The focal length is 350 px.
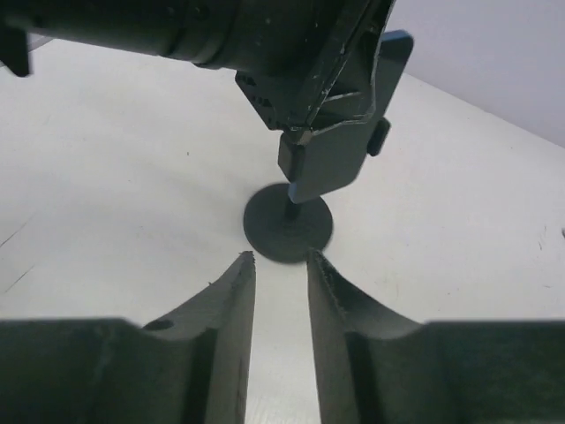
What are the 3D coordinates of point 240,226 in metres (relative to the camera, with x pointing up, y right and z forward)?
(-0.012, -0.052, 0.415)

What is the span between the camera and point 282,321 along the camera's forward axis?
363mm

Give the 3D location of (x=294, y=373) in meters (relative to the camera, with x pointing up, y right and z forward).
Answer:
(-0.154, 0.011, 0.339)

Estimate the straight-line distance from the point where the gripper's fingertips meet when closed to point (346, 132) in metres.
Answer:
0.135

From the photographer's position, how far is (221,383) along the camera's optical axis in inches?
2.67

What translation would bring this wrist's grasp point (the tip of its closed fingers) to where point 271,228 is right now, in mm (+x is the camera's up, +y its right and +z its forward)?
(4, -13, 262)

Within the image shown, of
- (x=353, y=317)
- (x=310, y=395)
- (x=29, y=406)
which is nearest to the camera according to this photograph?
(x=29, y=406)

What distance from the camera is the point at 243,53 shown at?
0.478 ft

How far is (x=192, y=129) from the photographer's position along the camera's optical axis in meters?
0.483

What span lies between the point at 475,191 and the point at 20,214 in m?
0.612

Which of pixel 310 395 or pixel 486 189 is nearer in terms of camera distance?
pixel 310 395

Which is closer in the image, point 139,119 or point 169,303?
point 169,303

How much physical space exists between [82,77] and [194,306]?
53.6 cm

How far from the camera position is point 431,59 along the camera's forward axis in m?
0.656

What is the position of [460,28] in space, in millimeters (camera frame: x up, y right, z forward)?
(331, 312, 601)

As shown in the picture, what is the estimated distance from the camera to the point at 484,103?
67.3 cm

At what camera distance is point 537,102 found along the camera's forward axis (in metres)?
0.634

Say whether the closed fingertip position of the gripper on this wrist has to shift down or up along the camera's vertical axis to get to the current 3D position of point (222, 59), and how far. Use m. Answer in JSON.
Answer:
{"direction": "up", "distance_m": 0.085}

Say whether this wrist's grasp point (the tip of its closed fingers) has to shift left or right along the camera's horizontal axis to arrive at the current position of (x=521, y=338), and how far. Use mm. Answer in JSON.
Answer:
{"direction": "right", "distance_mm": 24}

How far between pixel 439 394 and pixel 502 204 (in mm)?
607

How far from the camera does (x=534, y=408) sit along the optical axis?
2.9cm

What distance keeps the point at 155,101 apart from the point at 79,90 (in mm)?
103

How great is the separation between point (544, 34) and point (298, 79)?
2.039 feet

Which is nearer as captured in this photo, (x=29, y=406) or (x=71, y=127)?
(x=29, y=406)

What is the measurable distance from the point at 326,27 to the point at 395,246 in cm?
34.9

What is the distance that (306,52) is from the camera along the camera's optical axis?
155 millimetres

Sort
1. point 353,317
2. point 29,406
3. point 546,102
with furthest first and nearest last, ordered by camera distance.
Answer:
1. point 546,102
2. point 353,317
3. point 29,406
